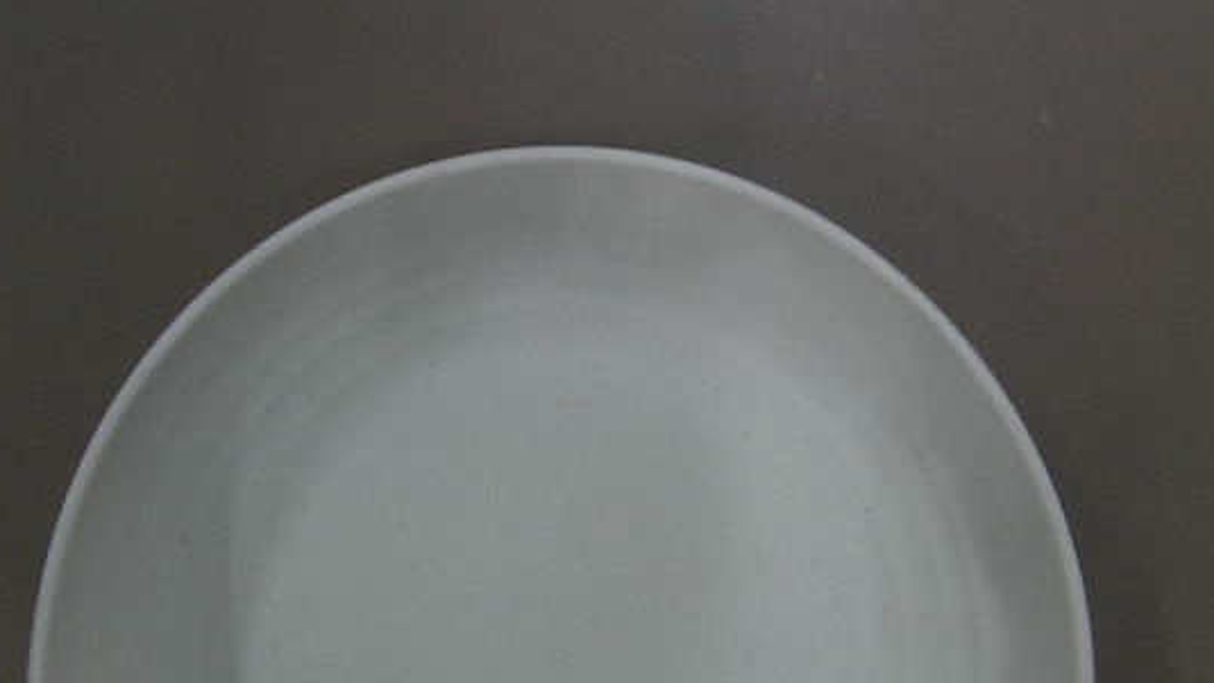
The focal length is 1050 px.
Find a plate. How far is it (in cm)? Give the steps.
Location: (559, 477)
Opposite edges: (62, 516), (1060, 516)
Size in the image = 1060 − 62 = 998 px
Physical size ≈ 19.0 cm
Depth = focal length × physical size / size in the image = 1050 × 19.0 / 998 = 20.0 cm
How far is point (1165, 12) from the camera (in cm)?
24.6
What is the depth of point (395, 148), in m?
0.239
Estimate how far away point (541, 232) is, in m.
0.223
